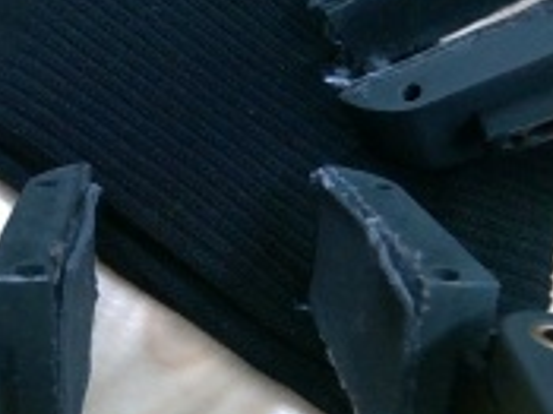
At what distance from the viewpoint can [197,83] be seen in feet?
0.409

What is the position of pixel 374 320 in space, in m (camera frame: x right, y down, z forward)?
(0.010, 0.013, 0.080)

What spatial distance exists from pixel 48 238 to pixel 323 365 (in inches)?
2.11

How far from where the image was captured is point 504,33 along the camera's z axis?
111mm

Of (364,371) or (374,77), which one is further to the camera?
(374,77)

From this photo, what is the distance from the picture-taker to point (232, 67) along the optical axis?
12.9cm

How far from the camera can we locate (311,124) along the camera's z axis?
0.431ft

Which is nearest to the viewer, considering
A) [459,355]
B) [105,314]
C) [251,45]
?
[459,355]

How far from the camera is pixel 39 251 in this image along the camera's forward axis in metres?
0.069

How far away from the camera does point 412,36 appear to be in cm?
13.4

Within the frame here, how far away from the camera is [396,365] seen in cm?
7.5

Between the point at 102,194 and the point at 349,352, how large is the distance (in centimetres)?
4.9

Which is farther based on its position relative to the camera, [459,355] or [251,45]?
[251,45]

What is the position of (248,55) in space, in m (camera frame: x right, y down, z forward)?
(-0.006, -0.029, 0.130)

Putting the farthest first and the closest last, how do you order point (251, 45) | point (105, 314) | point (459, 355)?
point (251, 45), point (105, 314), point (459, 355)

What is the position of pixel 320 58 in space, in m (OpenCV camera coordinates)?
(0.008, -0.029, 0.136)

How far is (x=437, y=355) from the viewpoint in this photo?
0.073 m

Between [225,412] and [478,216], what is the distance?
0.203 feet

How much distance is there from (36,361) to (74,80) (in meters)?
0.064

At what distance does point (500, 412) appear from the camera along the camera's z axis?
68 mm

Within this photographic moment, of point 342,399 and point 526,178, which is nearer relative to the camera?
point 342,399

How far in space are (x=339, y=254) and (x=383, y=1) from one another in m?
0.057

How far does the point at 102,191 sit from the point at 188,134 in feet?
0.063
